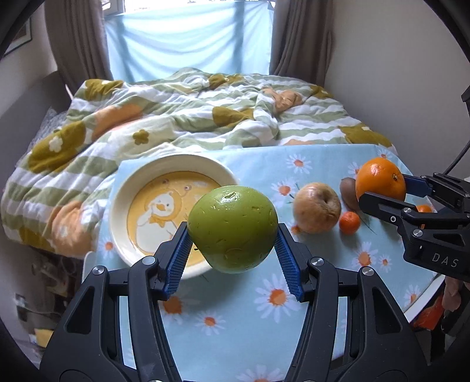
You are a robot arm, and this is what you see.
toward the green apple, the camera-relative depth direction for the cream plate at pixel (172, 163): closer
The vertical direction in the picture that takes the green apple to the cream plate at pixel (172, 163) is up.
